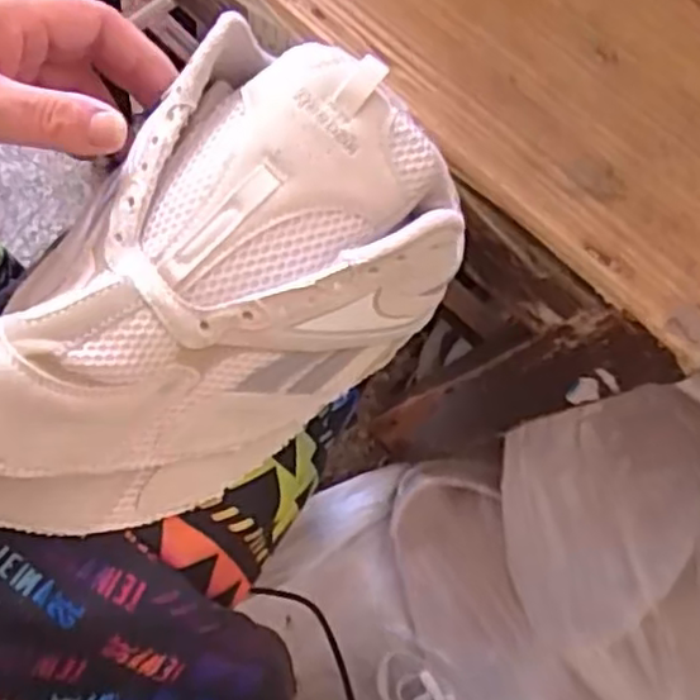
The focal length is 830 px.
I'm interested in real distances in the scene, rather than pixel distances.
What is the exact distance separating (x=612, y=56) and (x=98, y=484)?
0.28 m

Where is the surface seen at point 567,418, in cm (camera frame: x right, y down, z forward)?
(12.8, 4.0, 55.0)

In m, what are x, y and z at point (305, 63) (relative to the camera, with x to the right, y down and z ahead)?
(-0.018, -0.108, 0.309)

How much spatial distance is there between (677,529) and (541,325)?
17.9 cm

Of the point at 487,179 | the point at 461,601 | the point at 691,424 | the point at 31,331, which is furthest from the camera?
the point at 461,601

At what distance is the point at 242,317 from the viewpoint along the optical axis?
30.3cm

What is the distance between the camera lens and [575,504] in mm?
553

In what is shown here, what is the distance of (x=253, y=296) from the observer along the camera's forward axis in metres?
0.30

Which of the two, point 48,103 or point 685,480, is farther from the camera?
point 685,480

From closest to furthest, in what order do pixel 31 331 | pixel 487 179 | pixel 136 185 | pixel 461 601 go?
1. pixel 31 331
2. pixel 136 185
3. pixel 487 179
4. pixel 461 601

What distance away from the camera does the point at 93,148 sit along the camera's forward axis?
1.018 feet

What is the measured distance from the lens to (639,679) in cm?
55.3

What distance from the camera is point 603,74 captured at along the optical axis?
1.249 feet

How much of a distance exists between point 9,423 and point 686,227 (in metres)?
0.28

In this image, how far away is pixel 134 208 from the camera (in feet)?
1.00

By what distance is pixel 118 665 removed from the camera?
32.5cm

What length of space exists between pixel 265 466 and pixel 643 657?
0.993 ft

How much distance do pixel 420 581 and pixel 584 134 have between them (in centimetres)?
45.2

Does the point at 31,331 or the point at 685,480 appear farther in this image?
the point at 685,480

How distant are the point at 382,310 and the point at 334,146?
6.5cm

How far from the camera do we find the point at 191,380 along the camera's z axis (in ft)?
1.02

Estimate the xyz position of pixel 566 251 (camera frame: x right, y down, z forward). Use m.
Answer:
(0.085, -0.042, 0.361)

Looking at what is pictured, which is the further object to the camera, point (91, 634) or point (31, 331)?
point (91, 634)
